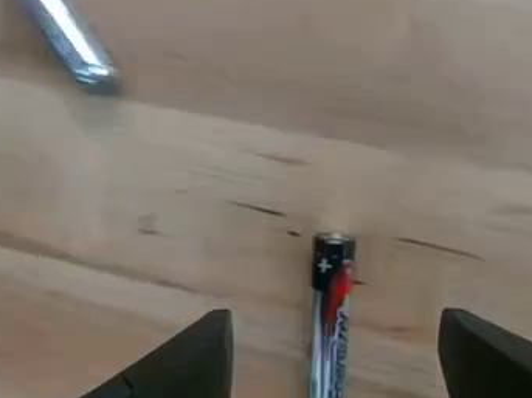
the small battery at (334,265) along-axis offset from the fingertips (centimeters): 2.5
